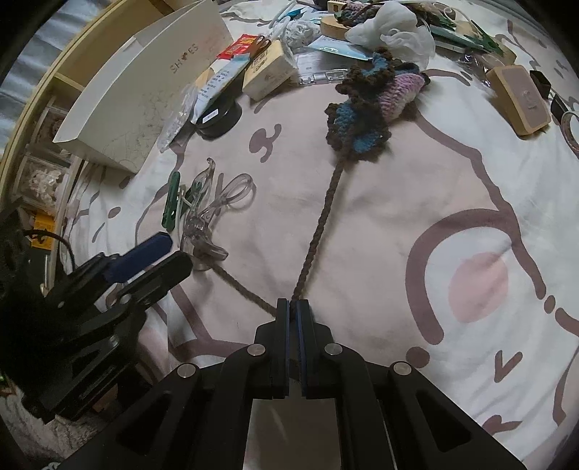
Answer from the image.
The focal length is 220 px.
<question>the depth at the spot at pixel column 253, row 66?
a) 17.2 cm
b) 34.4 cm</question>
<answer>a</answer>
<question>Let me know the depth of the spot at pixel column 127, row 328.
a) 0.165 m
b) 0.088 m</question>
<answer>b</answer>
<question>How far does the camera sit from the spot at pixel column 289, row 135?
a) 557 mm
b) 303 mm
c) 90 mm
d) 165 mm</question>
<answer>d</answer>
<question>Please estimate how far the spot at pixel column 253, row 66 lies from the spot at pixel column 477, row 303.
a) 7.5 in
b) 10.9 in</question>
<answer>b</answer>
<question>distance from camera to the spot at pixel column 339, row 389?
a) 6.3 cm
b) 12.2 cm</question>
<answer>a</answer>
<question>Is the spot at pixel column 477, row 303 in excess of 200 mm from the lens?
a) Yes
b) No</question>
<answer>b</answer>
